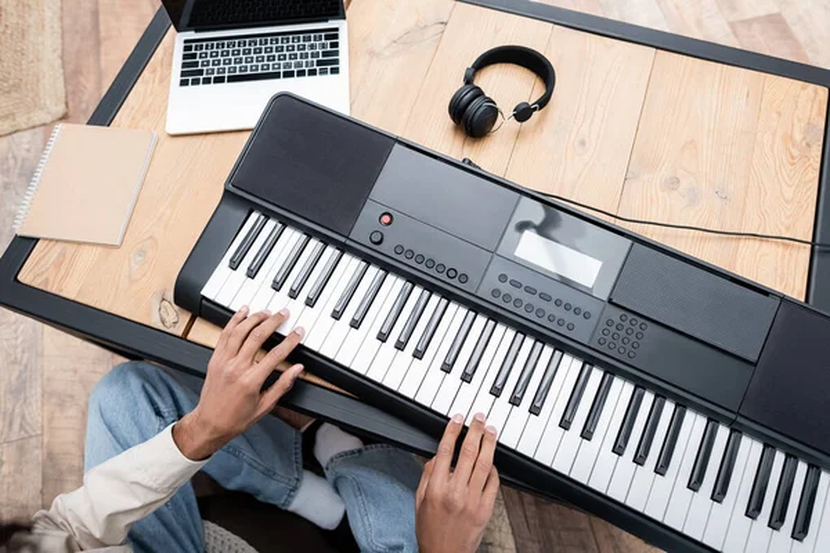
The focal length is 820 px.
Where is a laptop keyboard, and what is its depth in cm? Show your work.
Pixel: (260, 57)
Edge pixels: (181, 64), (339, 50)
Apparent size = √((339 − 181)² + (64 − 50)²) = 159 px
Real size ≈ 24.9 cm
Depth = focal length × real size ÷ apparent size = 820 × 24.9 ÷ 159 = 128.4 cm
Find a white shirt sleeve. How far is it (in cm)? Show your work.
Pixel: (119, 494)
Edge pixels: (33, 532), (206, 459)
Apparent size = √((206 − 33)² + (532 − 459)²) = 188 px
Real size ≈ 26.2 cm
Depth = focal length × real size ÷ apparent size = 820 × 26.2 ÷ 188 = 114.3 cm
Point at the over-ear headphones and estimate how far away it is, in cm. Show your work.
Pixel: (483, 105)
Edge pixels: (453, 120), (547, 58)
Apparent size = √((547 − 453)² + (120 − 58)²) = 113 px
Real size ≈ 16.7 cm
Depth = focal length × real size ÷ apparent size = 820 × 16.7 ÷ 113 = 121.2 cm
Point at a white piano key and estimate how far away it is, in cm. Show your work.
Pixel: (706, 490)
Edge pixels: (692, 537), (725, 426)
Apparent size = √((725 − 692)² + (537 − 426)²) = 116 px
Real size ≈ 14.7 cm
Depth = focal length × real size ÷ apparent size = 820 × 14.7 ÷ 116 = 103.9 cm
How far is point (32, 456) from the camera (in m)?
1.688
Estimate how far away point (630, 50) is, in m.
1.292
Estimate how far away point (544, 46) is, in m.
1.297
